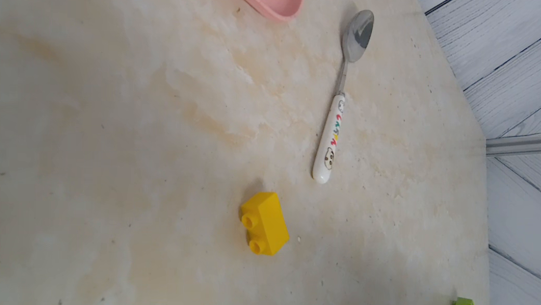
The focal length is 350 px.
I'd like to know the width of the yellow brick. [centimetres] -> The yellow brick: about 2.5 cm.
